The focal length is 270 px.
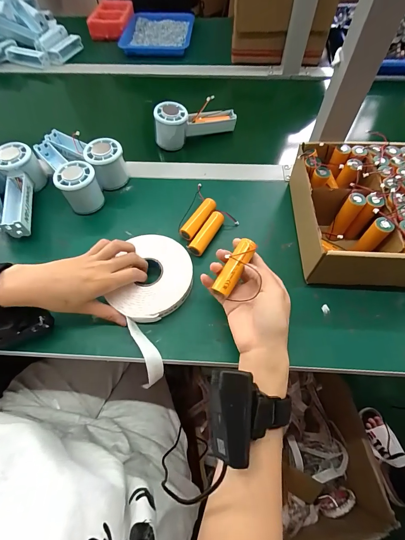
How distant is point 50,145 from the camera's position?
45.5cm

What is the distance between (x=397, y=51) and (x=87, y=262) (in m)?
0.789

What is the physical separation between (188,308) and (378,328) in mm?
233

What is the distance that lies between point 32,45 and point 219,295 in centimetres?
81.0

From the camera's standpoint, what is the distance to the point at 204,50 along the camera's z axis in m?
0.932

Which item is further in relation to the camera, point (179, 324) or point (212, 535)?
point (179, 324)

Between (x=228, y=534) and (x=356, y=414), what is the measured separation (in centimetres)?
58.0

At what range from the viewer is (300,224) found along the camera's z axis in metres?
0.500

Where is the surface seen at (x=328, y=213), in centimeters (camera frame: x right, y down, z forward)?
(17.9, -8.0, 38.3)

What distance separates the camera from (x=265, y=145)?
0.823 m

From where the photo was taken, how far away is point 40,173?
0.463 m

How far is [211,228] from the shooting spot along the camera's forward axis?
0.396 meters

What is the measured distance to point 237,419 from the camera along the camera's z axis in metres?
0.223

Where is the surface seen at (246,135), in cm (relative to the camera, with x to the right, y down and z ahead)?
(13.1, -40.0, 80.3)

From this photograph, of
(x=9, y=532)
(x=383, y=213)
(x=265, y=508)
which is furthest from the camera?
(x=383, y=213)

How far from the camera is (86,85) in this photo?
68.0cm

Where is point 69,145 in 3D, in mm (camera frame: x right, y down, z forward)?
(-226, -212, 458)

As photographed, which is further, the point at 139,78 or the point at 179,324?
the point at 139,78

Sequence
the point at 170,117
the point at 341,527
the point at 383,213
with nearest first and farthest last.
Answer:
the point at 383,213 < the point at 170,117 < the point at 341,527

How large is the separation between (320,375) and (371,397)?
520 mm

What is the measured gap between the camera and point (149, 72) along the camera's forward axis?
656 millimetres

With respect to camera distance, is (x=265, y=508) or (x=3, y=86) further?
(x=3, y=86)

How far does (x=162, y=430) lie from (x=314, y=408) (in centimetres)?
49.3
